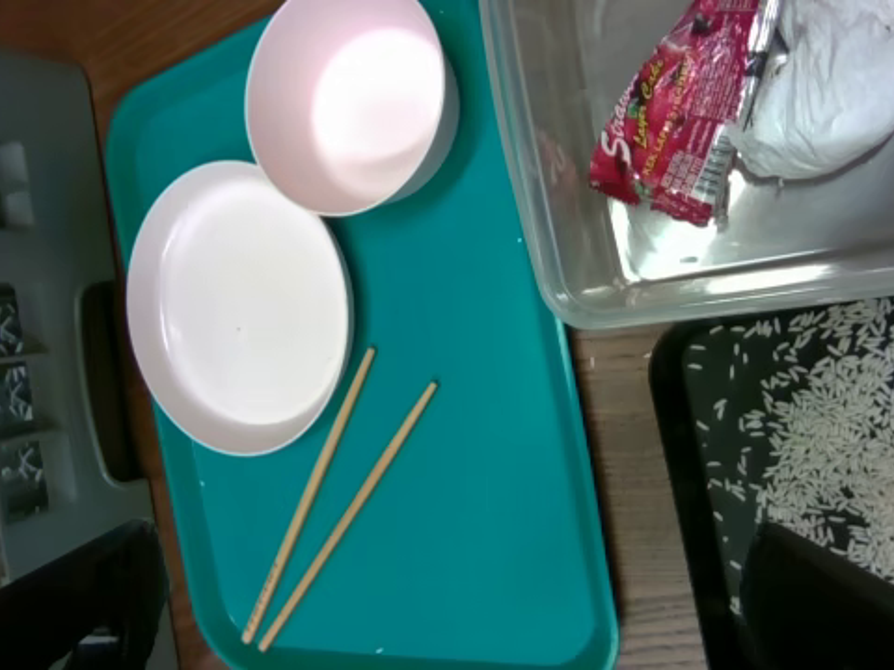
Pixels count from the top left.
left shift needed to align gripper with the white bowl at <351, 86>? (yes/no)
Yes.
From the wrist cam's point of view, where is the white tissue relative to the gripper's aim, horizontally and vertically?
14.2 cm to the right; 5.9 cm up.
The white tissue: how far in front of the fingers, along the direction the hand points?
16.7 cm.
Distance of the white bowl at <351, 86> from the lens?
34.3 cm.
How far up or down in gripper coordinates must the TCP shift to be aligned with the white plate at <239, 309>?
8.4 cm down.
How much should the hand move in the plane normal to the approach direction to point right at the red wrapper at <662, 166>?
9.3 cm to the right; 2.7 cm up.
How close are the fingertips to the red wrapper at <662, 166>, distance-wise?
22.6 cm.
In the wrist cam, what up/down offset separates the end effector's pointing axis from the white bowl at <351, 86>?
5.6 cm up.
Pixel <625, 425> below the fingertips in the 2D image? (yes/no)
No.
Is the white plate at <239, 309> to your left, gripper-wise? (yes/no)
Yes.
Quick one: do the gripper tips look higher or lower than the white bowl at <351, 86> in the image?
Lower.
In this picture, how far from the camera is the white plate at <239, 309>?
40.6 cm.
